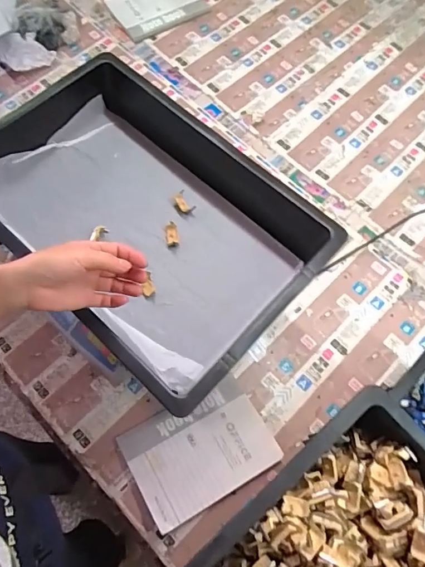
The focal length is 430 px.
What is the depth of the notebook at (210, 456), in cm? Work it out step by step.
Endpoints: (138, 487), (261, 418)
Physical size ~ 20.2 cm
Size in pixels = sqrt((261 - 138)**2 + (487 - 418)**2) = 141 px
Distance from the camera = focal length * physical size / size in pixels = 430 * 20.2 / 141 = 61.6 cm
